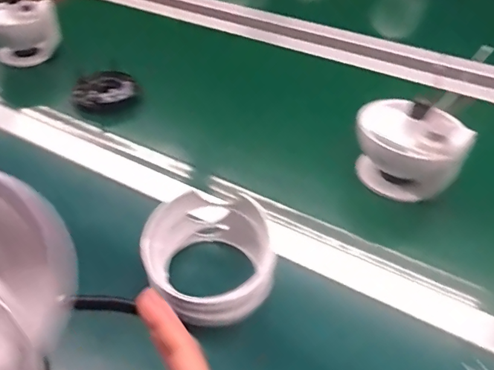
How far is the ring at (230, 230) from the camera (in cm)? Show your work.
Endpoints: (141, 259), (276, 259)
Actual span ~ 13.1 cm
Span in the image = 276 - 141 = 135 px
Focal length ~ 470 px
Depth = focal length * actual span / span in the image = 470 * 13.1 / 135 = 45.6 cm
